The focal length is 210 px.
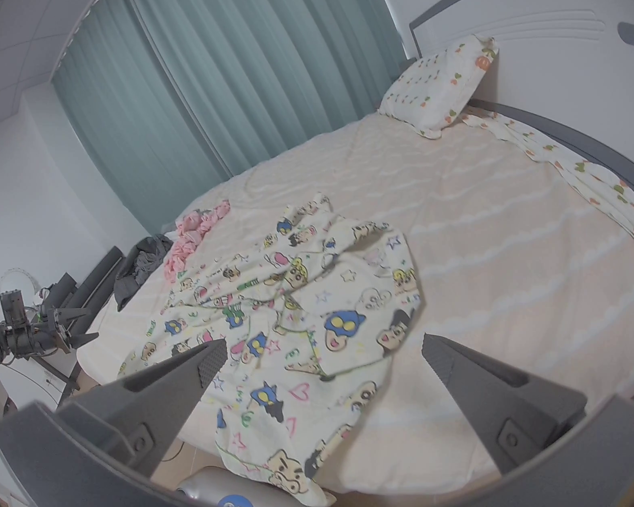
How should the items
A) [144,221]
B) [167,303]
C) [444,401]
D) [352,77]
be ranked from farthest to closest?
[144,221] > [352,77] > [167,303] > [444,401]

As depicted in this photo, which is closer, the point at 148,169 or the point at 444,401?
the point at 444,401

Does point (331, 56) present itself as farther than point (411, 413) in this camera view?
Yes

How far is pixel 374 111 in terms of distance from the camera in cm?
137.5

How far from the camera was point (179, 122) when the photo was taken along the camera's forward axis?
137.5cm

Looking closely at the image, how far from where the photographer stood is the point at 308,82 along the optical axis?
1.189 m

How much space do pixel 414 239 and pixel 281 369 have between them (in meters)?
0.252

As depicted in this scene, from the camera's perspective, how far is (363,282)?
277mm

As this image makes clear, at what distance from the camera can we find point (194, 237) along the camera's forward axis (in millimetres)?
719

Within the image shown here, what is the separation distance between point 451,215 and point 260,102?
158.8 centimetres

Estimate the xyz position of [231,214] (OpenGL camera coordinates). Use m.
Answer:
(-0.343, 0.152, -0.790)

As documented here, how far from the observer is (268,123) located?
1400 millimetres

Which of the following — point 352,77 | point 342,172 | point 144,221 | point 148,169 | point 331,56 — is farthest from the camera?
point 144,221

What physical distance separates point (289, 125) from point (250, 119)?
30.9 centimetres

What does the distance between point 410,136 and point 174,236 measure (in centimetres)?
104.9

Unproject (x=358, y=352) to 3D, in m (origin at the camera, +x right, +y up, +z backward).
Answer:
(0.042, -0.103, -0.205)

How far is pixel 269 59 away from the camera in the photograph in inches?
42.59

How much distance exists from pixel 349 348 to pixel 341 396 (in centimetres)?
5.0

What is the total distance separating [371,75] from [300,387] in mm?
1792

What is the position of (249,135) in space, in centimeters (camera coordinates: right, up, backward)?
(-54.3, 93.5, -146.7)

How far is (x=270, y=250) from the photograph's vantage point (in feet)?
1.379

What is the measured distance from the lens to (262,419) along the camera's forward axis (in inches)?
7.73

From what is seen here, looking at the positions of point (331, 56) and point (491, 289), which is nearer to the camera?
point (491, 289)
